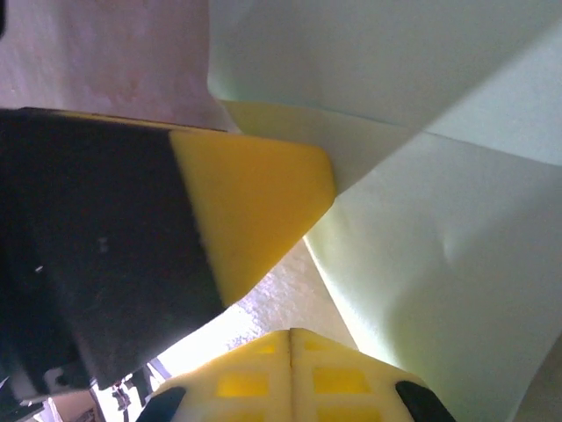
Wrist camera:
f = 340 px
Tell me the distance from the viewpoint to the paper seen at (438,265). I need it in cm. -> 7.6 cm.
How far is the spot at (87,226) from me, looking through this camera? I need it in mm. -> 56 mm.
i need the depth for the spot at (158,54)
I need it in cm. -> 12.6 cm.
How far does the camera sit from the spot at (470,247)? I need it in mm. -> 70 mm.
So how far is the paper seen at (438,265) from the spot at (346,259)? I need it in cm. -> 2.5 cm.
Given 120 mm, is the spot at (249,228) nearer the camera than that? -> Yep.
